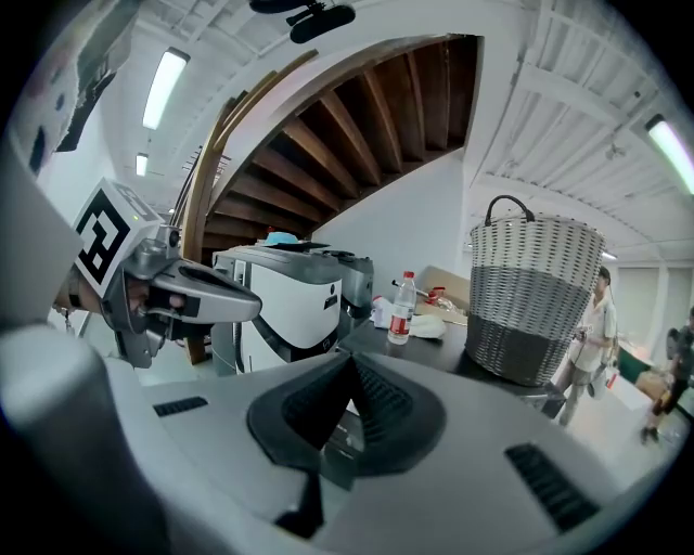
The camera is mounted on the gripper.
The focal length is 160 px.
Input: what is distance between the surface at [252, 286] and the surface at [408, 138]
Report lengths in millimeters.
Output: 1692 millimetres.
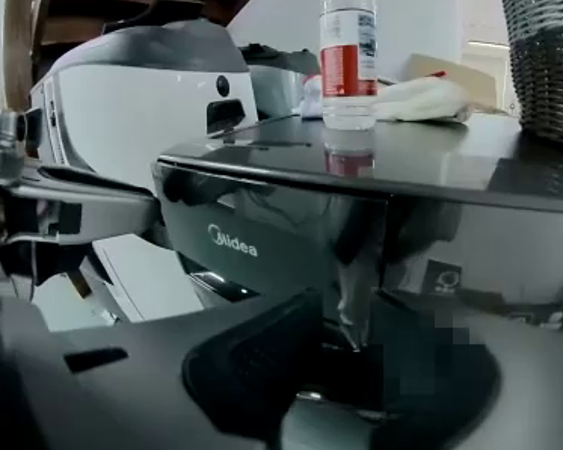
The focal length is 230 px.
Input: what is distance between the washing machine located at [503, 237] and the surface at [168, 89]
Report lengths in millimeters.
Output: 538 millimetres.
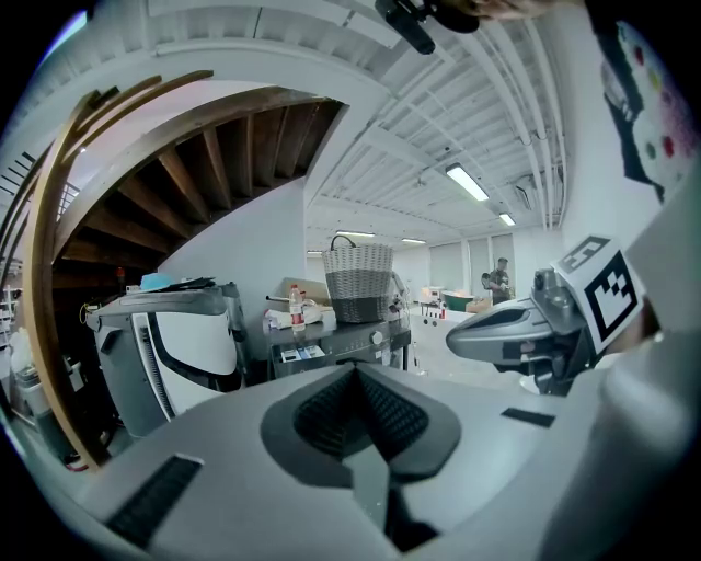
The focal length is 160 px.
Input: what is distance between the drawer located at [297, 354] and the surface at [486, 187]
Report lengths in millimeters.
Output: 3534 millimetres.
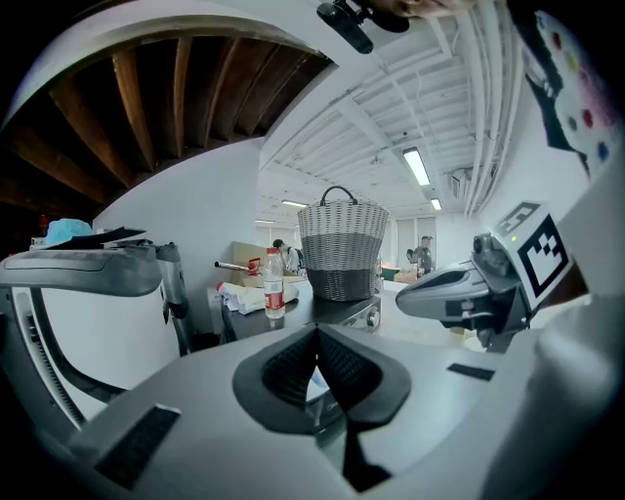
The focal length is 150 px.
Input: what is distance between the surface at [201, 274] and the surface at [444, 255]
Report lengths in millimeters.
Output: 6120 millimetres.
